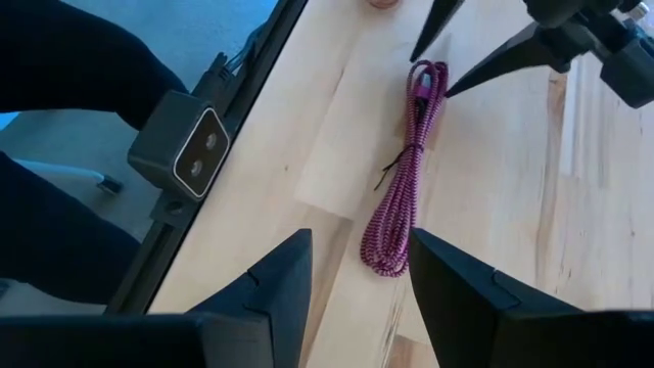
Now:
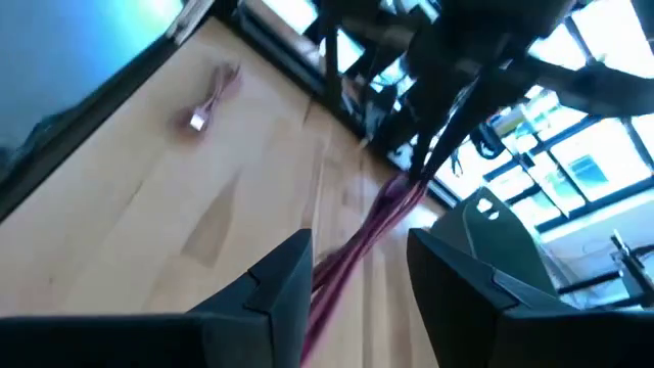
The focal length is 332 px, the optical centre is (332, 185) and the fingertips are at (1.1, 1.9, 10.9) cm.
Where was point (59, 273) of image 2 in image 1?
[292, 162]
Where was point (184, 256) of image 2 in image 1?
[396, 139]
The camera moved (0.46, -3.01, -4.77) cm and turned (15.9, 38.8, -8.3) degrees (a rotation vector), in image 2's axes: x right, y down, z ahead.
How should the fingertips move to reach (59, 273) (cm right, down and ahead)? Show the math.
Match in image 1: (292, 162)
Lens distortion: small
Corrected for the turn = (292, 162) rotated by (-15.9, -38.8, 8.3) degrees = (-15, 239)
Disparity in x = -15 − 59 = -74 px
Pixels from centre = -15 − 332 = -347 px
Depth = (focal length × move right − pixels from centre × move ahead) ÷ disparity = (332 × 0.46 − (-347) × (-4.77)) ÷ (-74) = (152.72 − 1655.19) ÷ (-74) = -1502.47 ÷ (-74) = 20.3 cm
Right of the camera ≈ -16.9 cm
Down from the camera ≈ 5.5 cm
Offset = (right, down, depth) − fingertips = (-16.9, 5.5, 20.3) − (1.1, 1.9, 10.9) = (-18.0, 3.6, 9.4) cm
Between the fingers? no
